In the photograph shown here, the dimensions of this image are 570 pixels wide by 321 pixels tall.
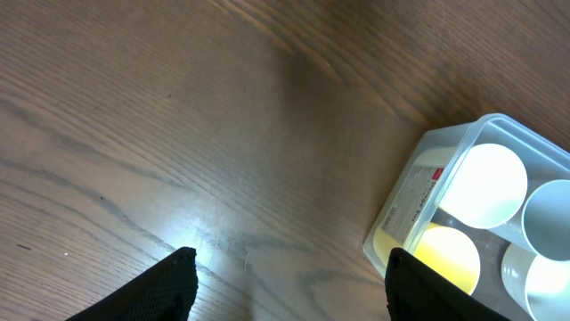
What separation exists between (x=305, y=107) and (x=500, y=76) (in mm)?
239

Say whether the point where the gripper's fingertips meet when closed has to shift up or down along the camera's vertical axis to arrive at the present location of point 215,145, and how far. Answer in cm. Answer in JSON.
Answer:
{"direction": "up", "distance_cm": 5.0}

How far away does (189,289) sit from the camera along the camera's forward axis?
90 millimetres

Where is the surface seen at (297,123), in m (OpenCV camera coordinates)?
(0.012, -0.041, 0.317)

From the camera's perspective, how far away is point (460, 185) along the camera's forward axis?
0.827 ft

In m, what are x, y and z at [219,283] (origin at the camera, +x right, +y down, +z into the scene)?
(-0.075, 0.135, 0.319)

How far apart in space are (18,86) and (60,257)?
0.579 ft

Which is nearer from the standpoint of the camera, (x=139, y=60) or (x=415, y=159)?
(x=139, y=60)

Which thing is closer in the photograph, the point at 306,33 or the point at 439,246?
the point at 439,246

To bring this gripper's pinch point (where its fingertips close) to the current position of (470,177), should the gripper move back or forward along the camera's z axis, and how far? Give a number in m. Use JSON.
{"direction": "forward", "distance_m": 0.157}

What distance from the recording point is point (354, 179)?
32.9 centimetres

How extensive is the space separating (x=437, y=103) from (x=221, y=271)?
31.1 cm

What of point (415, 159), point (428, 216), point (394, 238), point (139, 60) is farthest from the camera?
point (415, 159)

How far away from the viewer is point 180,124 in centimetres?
30.3

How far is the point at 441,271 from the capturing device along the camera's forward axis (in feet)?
0.855

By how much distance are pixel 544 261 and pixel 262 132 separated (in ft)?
1.098

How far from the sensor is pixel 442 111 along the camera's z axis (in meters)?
0.335

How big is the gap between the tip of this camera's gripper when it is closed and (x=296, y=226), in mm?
233

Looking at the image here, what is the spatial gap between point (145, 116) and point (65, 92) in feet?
0.264

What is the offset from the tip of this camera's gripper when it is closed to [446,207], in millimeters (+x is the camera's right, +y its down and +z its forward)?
(143, 8, 161)

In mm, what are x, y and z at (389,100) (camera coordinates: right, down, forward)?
(116, -69, 327)

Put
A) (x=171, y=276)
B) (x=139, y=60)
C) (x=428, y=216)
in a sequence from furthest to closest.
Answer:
(x=139, y=60), (x=428, y=216), (x=171, y=276)

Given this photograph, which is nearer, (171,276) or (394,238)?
(171,276)

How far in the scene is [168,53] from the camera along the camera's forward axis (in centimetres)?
29.7

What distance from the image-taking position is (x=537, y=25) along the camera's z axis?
0.340 meters

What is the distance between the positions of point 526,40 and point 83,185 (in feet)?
1.723

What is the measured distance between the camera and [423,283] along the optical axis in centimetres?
7.0
